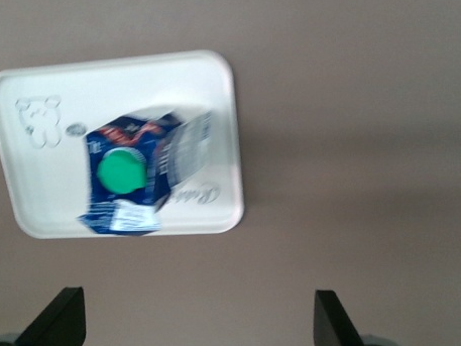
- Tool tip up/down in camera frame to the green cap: up
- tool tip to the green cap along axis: 16.3 cm
